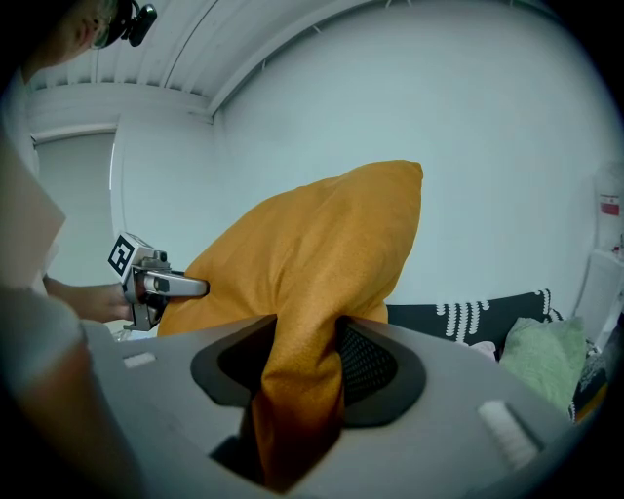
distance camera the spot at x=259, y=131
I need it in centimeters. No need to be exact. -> 112 cm
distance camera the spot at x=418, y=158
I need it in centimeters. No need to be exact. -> 64 cm
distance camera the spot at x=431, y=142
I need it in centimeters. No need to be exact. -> 57 cm
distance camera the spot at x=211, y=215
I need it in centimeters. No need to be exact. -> 138 cm
